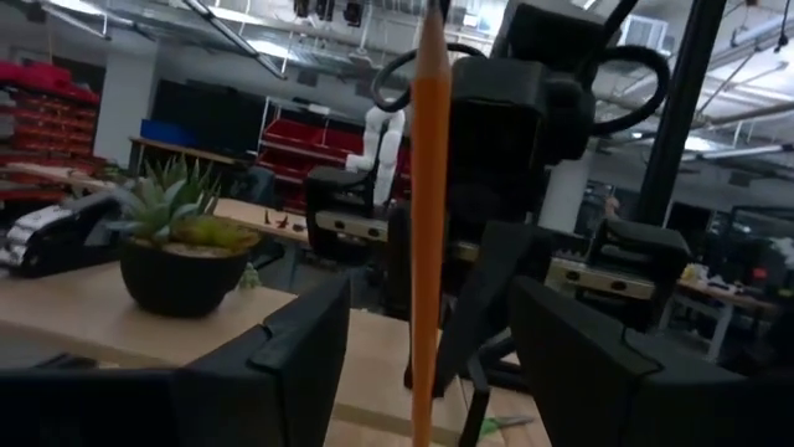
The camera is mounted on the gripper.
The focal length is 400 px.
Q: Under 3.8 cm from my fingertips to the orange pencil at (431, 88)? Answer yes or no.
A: no
